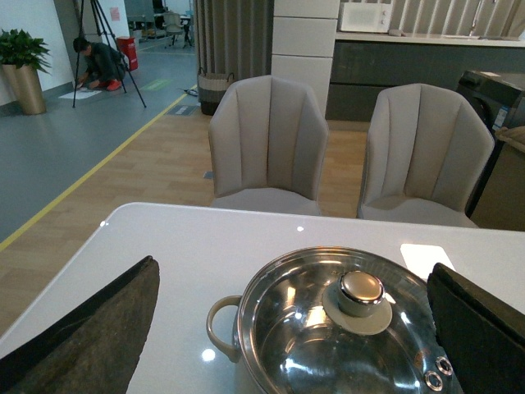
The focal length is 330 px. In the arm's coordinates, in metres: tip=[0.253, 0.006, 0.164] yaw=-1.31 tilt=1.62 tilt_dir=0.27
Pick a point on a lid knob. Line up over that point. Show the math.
Lid knob: at (361, 292)
Spot straight below the gripper: below the image
Offset right in the image ≈ 0.089 m
Offset up in the image ≈ 0.153 m
Image right, in the arm's axes = (cos(yaw), sin(yaw)) = (cos(-1.31), sin(-1.31)) = (0.258, -0.966)
Image up, in the arm's axes = (-sin(yaw), cos(yaw)) = (0.966, 0.258)
Move = offset right × image right + offset up × image up = 0.089 × (0.258, -0.966) + 0.153 × (0.966, 0.258) = (0.171, -0.046) m
Target = tip + move = (0.253, 0.006) + (0.171, -0.046) = (0.424, -0.040) m
Length of the move = √(0.171² + (-0.046)²) = 0.177 m
Lined up before the move (within 0.02 m)? 0.177 ≥ 0.02, so no
